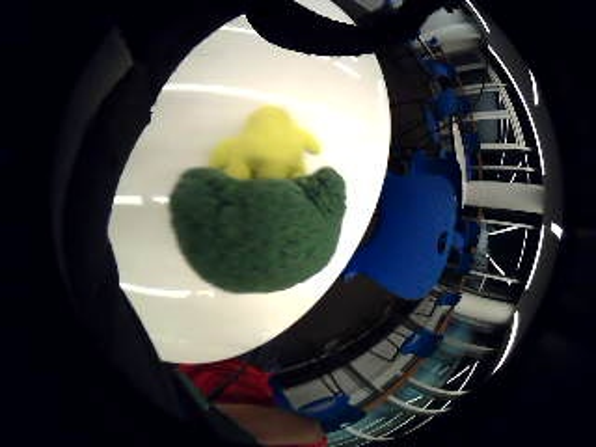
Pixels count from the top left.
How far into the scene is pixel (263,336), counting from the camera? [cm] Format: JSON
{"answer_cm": 16.8}

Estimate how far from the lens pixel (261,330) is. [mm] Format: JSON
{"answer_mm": 165}

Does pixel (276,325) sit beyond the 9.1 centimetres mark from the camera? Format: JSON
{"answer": true}

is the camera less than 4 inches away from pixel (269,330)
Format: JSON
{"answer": false}

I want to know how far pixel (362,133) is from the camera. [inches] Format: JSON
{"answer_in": 7.7}

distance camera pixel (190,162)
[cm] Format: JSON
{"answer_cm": 10.6}

